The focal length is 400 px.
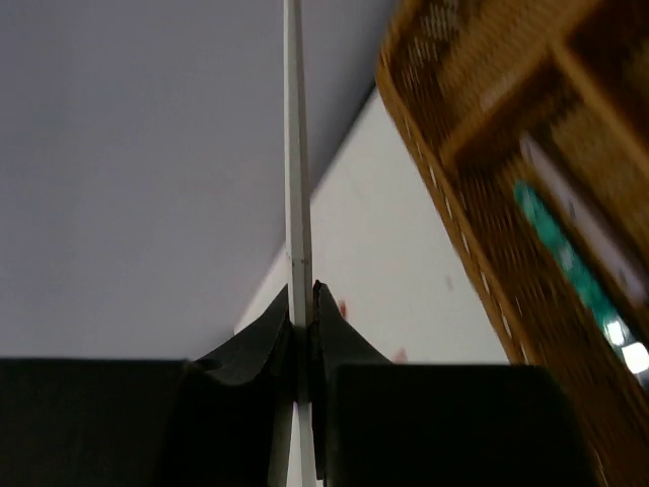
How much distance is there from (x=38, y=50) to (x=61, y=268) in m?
0.31

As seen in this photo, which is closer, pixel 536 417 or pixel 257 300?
pixel 536 417

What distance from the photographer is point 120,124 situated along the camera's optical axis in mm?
375

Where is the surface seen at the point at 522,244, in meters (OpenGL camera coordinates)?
(0.127, 0.004, -0.253)

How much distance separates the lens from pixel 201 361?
7.7 cm

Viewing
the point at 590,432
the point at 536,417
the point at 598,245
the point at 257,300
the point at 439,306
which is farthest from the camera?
the point at 257,300

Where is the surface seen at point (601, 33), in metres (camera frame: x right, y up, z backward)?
(0.142, 0.110, -0.201)

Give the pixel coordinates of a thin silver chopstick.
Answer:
(293, 152)

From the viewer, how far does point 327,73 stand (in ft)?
1.31

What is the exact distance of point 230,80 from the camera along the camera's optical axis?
1.225 ft

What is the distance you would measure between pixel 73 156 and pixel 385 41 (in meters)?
0.32

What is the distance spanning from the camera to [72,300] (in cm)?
58.8

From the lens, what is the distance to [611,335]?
8.35 inches

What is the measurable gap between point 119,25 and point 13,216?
0.837 ft

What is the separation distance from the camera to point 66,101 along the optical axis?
13.44 inches

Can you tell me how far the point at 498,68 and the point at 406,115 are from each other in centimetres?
7.1

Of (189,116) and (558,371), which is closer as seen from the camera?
(558,371)

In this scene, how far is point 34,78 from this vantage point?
0.32 metres
